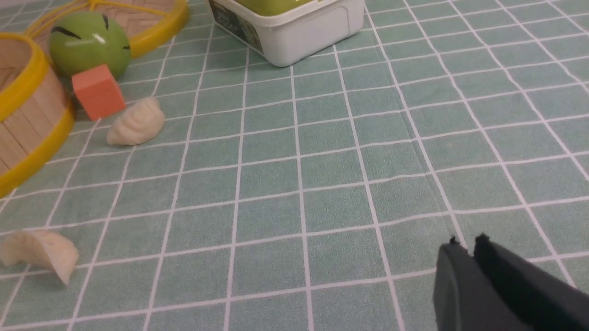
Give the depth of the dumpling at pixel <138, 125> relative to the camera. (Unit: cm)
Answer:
approximately 37.3 centimetres
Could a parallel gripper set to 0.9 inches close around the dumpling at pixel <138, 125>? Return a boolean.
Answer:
false
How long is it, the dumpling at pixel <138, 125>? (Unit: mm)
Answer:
approximately 55 millimetres
